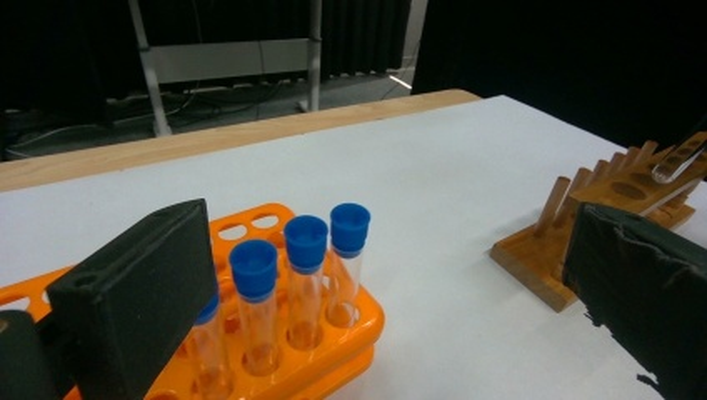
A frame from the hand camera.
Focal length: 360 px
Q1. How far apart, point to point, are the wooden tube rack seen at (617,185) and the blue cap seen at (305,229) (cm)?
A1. Close to 23.7 centimetres.

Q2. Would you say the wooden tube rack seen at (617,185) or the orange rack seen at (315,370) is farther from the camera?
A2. My answer is the wooden tube rack.

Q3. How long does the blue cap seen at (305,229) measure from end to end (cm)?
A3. 2.2 centimetres.

